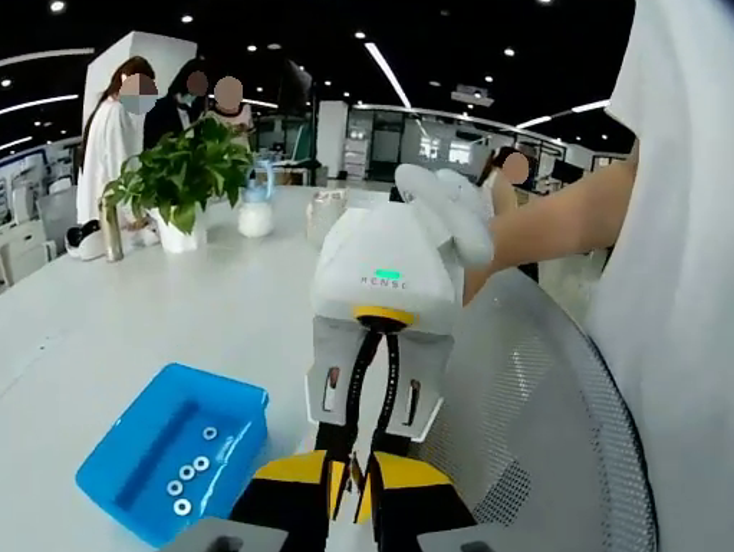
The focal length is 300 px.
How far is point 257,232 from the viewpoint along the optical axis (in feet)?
2.522

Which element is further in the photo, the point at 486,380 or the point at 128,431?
the point at 486,380

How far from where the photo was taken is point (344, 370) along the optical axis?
172 mm

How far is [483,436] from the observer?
238mm

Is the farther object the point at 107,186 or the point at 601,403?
the point at 107,186

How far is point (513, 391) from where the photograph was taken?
243 millimetres

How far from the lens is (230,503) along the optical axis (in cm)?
17.2

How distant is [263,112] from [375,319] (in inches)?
219.82

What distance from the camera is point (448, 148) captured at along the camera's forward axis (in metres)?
5.160

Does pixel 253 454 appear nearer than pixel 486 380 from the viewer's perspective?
Yes

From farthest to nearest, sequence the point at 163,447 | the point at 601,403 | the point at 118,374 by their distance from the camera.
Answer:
the point at 118,374, the point at 163,447, the point at 601,403

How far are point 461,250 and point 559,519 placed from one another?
0.199m

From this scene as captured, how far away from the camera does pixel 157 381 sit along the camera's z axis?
0.749 ft

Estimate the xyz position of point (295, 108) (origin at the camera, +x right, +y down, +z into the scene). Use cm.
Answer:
(-46.7, -114.6, 178.6)

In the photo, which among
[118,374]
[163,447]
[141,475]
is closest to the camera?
[141,475]

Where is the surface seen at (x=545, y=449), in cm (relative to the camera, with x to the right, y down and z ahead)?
(14.4, 13.2, 18.0)

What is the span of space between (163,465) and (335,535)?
17.0cm

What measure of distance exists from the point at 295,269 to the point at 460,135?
5519mm

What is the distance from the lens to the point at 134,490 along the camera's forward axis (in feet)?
0.507

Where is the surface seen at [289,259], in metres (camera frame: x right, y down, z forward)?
(-0.172, -0.038, 0.658)

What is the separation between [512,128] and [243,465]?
6.275 meters

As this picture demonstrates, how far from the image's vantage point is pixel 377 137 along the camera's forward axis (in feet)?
17.191

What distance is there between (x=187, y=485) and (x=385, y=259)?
254 mm
